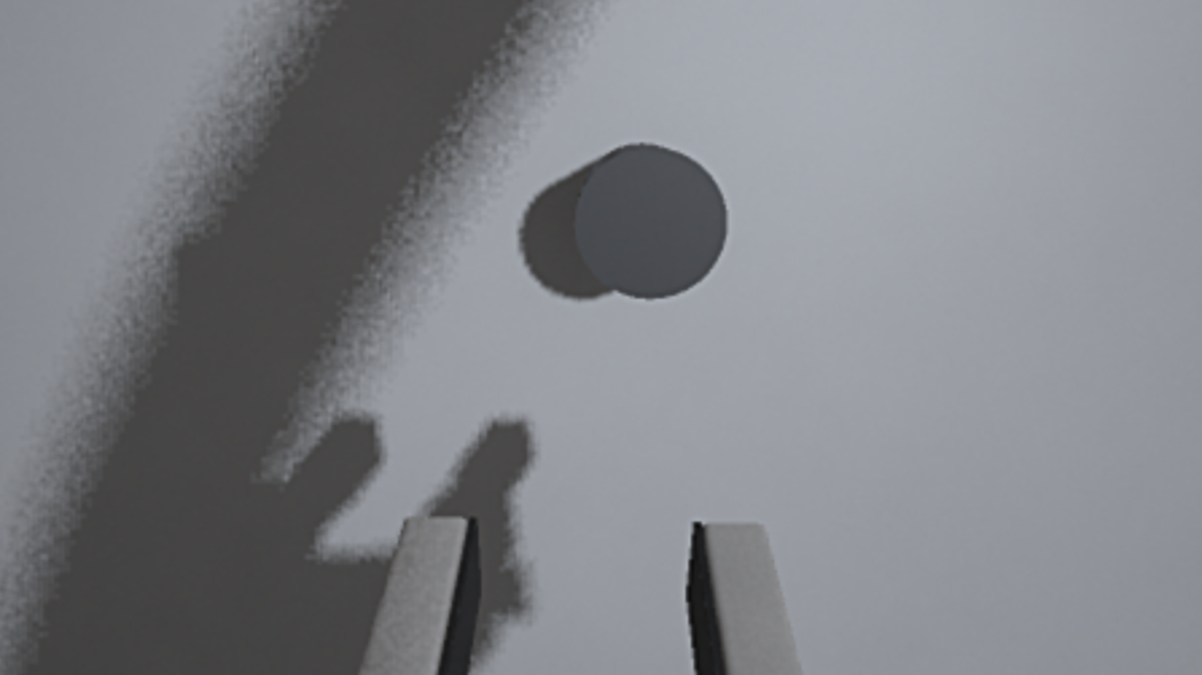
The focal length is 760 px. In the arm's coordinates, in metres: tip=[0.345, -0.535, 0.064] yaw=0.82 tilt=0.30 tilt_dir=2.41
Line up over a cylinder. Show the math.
Cylinder: at (649, 221)
Going straight down, the gripper lands at: (591, 347)
Offset right in the image ~ 0.014 m
Offset up in the image ~ 0.044 m
Image right, in the arm's axes = (cos(yaw), sin(yaw)) = (cos(0.82), sin(0.82)) = (0.682, 0.731)
Image up, in the arm's axes = (-sin(yaw), cos(yaw)) = (-0.731, 0.682)
Move = offset right * image right + offset up * image up = 0.014 * (0.682, 0.731) + 0.044 * (-0.731, 0.682) = (-0.023, 0.040) m
Target = tip + move = (0.345, -0.535) + (-0.023, 0.040) = (0.322, -0.495) m
Length of the move = sqrt((-0.023)**2 + 0.040**2) = 0.046 m
Lined up before the move (within 0.02 m)? 0.046 >= 0.02, so no
